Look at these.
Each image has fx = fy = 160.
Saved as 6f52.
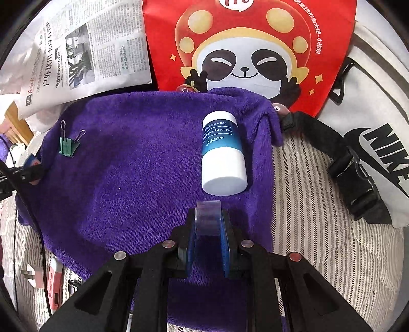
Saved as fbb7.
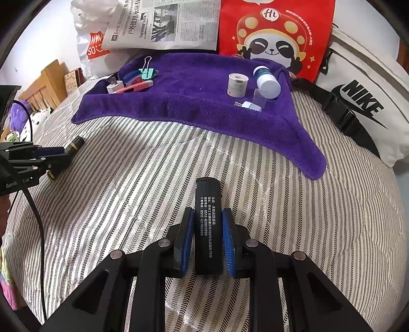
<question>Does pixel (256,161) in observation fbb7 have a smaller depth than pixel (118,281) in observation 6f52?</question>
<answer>no</answer>
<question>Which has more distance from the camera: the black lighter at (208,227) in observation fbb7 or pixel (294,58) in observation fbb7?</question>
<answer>pixel (294,58) in observation fbb7</answer>
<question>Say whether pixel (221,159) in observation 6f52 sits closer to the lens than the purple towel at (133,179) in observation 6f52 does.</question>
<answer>yes</answer>
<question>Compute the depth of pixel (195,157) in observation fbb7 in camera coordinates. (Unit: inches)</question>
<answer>6.3</answer>
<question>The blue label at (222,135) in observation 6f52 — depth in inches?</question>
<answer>5.1</answer>
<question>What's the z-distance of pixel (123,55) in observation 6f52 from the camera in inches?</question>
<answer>5.4</answer>
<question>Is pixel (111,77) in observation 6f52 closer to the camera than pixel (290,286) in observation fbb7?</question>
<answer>no</answer>
